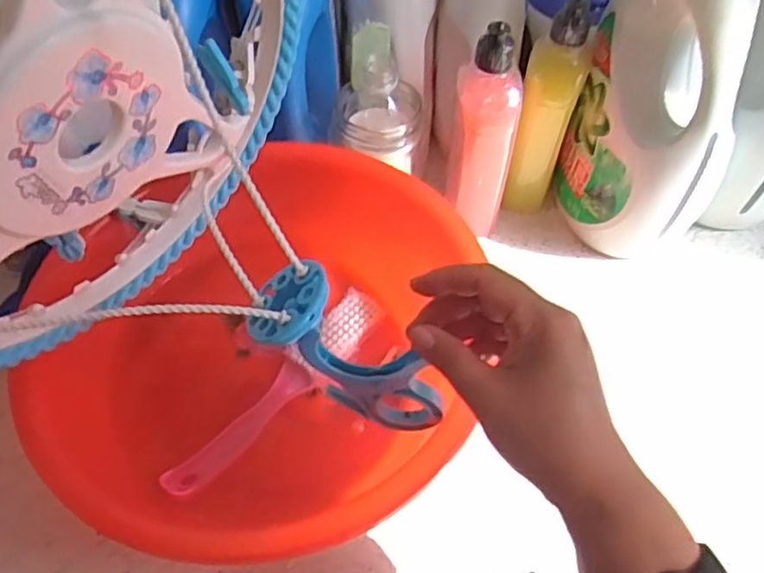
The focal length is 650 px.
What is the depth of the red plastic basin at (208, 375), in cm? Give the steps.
Edge pixels: (12, 420), (475, 420)
Actual size ≈ 35.6 cm
Size in pixels = 475 - 12 = 463 px
Depth = focal length × actual size / size in pixels = 650 × 35.6 / 463 = 50.0 cm
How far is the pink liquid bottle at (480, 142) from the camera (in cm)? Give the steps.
Edge pixels: (500, 21), (476, 235)
Actual size ≈ 19.5 cm
Size in pixels = √((500 - 476)² + (235 - 21)²) = 215 px
Depth = focal length × actual size / size in pixels = 650 × 19.5 / 215 = 59.0 cm
